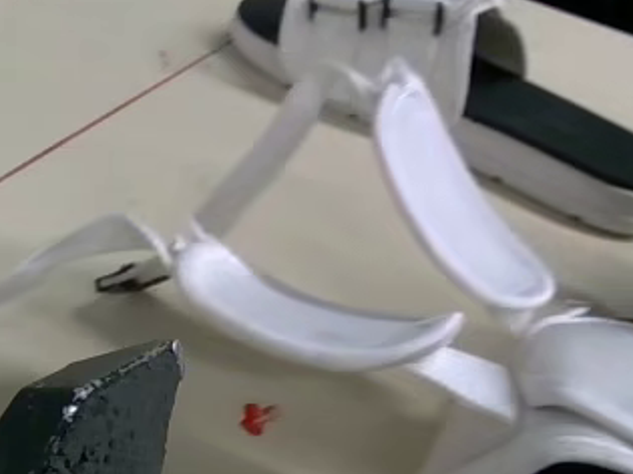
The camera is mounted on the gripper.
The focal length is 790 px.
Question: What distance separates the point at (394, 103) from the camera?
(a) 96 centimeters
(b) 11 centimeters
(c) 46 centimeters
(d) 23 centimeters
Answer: d

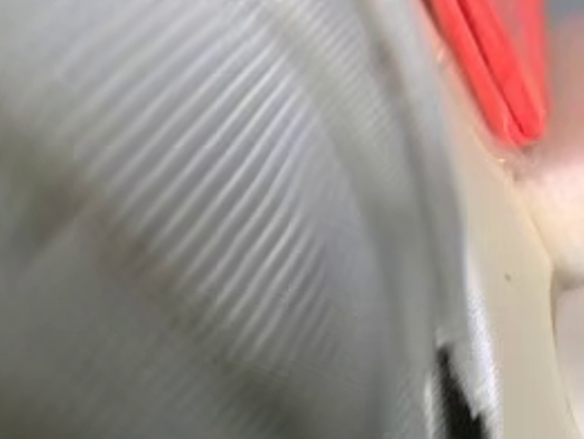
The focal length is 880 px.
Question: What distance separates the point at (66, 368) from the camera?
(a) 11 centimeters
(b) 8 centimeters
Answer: b

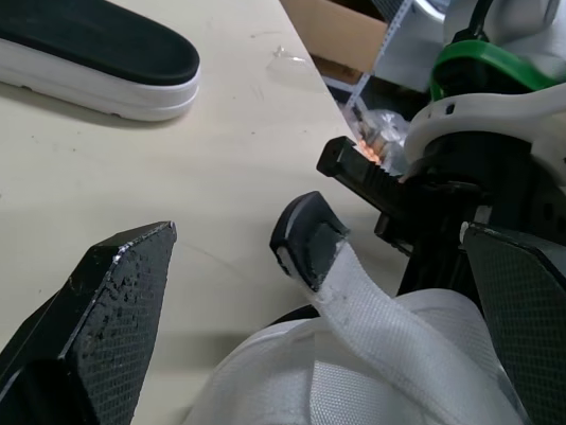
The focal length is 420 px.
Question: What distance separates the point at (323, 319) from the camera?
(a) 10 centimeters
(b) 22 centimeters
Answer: a

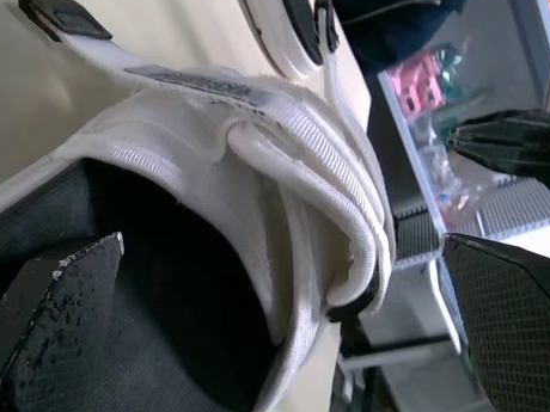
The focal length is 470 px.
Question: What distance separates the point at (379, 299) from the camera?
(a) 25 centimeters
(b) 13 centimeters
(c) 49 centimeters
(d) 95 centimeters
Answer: b

